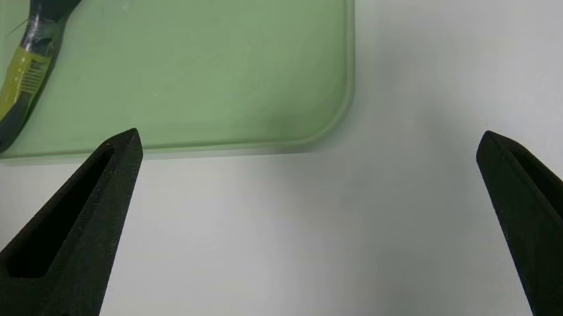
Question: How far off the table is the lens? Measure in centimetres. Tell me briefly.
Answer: The camera is at 24.1 cm.

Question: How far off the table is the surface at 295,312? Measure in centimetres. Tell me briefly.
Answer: Its height is 0.0 cm.

